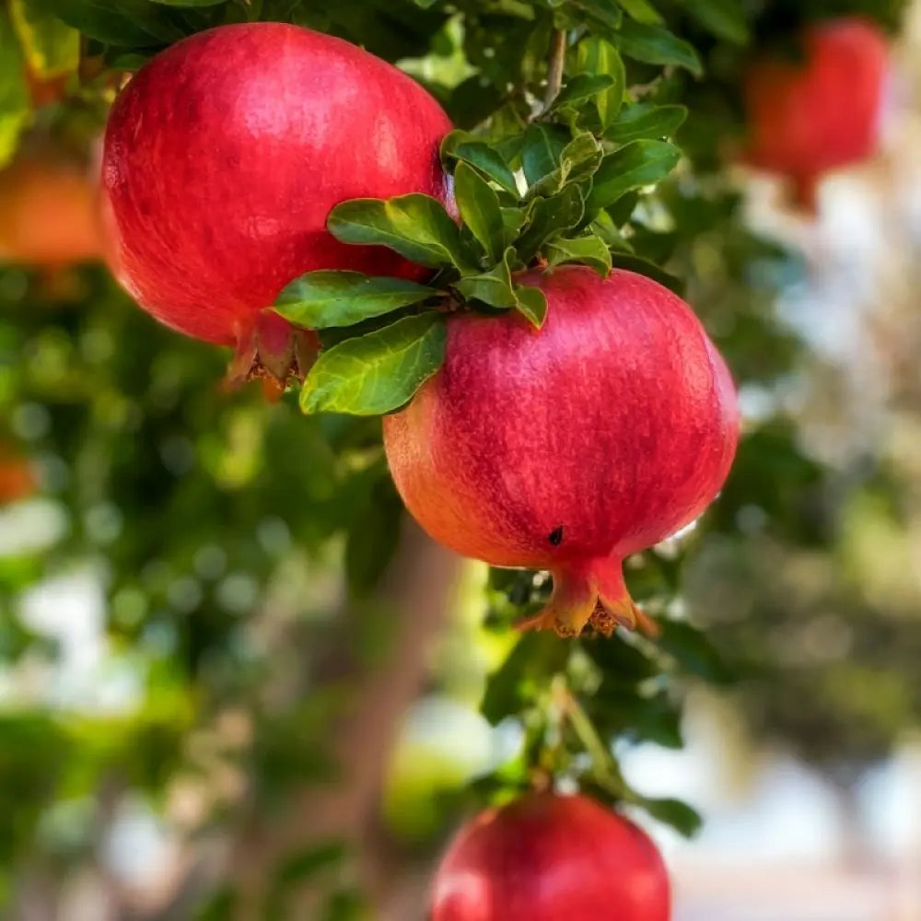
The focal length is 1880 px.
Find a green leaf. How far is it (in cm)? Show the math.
Pixel: (344, 298)
Edge pixels: (274, 304), (437, 291)
Size in the image = √((437 − 274)² + (304 − 291)²) = 164 px
Physical size ≈ 4.0 cm
Distance = focal length × physical size / size in the image = 1880 × 4.0 / 164 = 45.9 cm
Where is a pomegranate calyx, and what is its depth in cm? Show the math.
Pixel: (588, 601)
Edge pixels: (518, 622), (631, 598)
Size in the image = √((631 − 518)² + (622 − 598)²) = 116 px
Physical size ≈ 3.0 cm
Distance = focal length × physical size / size in the image = 1880 × 3.0 / 116 = 48.6 cm
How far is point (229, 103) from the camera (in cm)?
46.8
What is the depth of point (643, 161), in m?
0.492
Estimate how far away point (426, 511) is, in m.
0.481
